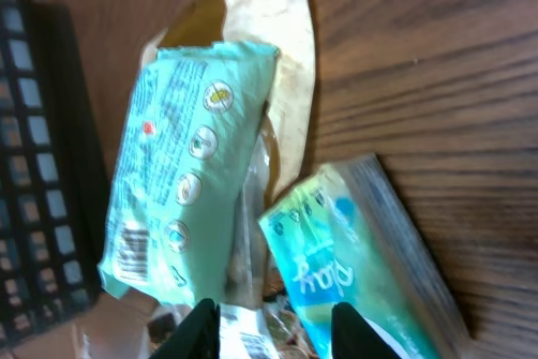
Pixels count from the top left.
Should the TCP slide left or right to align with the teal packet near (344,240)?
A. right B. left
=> A.
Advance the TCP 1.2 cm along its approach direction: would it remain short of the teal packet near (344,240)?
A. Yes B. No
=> A.
